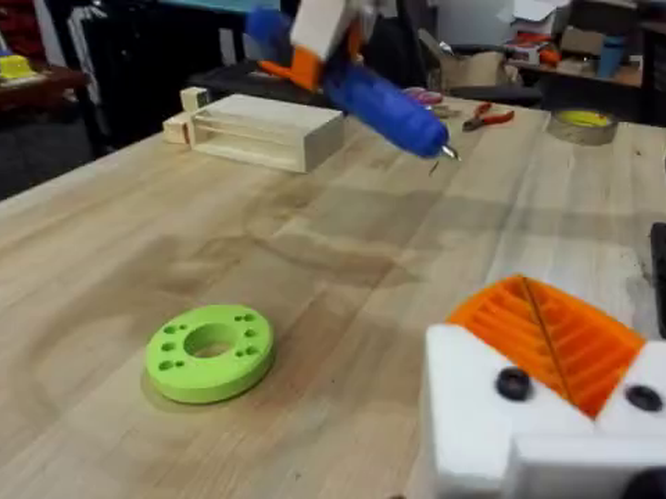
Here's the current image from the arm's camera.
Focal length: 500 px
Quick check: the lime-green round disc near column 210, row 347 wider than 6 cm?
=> Yes.
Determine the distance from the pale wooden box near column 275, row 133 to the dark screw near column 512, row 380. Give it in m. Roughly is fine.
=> About 0.61 m, straight-line.
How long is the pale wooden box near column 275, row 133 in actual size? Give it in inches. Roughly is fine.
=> It's 8 in long.
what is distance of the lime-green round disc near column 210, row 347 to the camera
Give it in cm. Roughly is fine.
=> Maybe 39 cm.
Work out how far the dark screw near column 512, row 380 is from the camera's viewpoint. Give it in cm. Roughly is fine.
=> The camera is 12 cm from the dark screw near column 512, row 380.
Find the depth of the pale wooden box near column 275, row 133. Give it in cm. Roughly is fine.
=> 67 cm.
